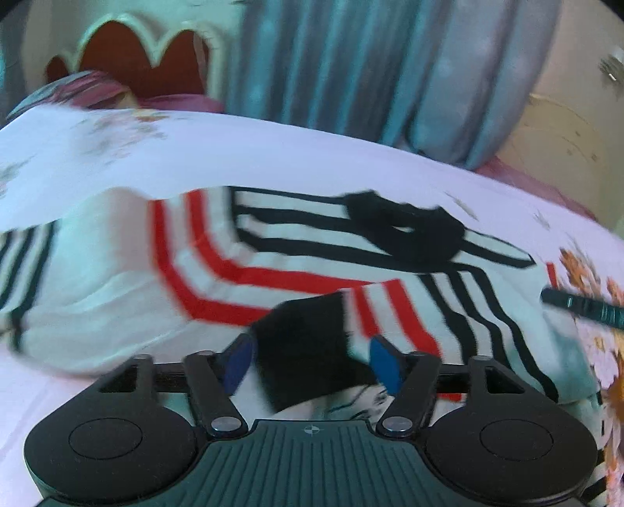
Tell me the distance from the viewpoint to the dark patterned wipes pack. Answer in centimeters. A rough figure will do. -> Not found.
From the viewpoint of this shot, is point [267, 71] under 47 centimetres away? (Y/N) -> N.
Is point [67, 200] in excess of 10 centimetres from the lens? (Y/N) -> Y.
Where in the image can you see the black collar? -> [405, 230]
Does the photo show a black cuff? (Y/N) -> Y.
